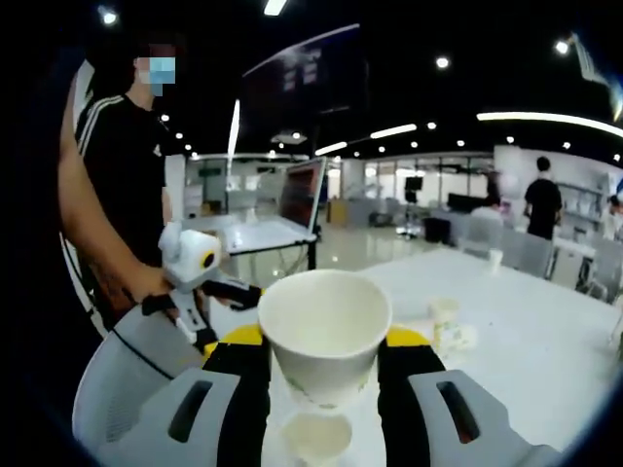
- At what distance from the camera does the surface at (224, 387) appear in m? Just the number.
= 0.047
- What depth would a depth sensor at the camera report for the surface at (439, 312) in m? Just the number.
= 0.344
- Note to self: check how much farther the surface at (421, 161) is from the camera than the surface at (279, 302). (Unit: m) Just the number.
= 4.871
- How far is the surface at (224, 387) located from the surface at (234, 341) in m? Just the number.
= 0.032
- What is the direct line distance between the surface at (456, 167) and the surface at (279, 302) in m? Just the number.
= 5.864
